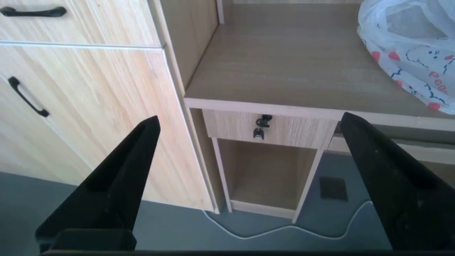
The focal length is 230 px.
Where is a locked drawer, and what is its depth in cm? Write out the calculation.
Position in the image: (296, 131)
Opposite edges: (206, 124), (332, 134)
Apparent size = √((332 − 206)² + (134 − 124)²) = 126 px
Real size ≈ 28.6 cm
Distance from the camera = focal length × real size / apparent size = 230 × 28.6 / 126 = 52.2 cm
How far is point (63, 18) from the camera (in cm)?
39.1
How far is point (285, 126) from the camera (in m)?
0.52
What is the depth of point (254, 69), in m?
0.53
